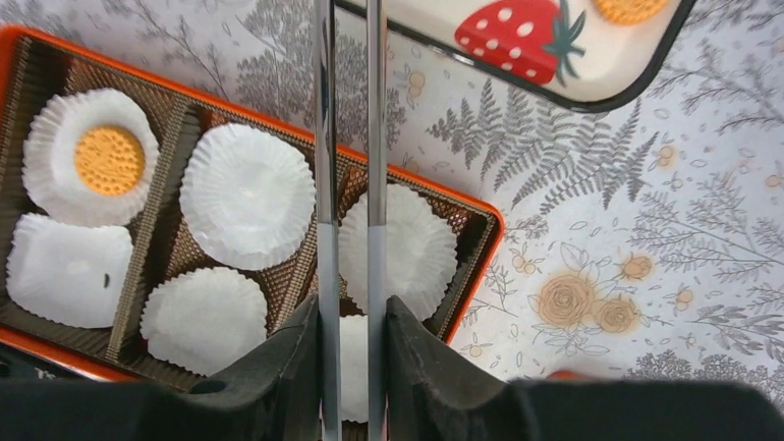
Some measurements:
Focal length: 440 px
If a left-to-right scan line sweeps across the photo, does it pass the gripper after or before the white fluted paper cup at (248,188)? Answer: After.
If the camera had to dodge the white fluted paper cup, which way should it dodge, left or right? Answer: Right.
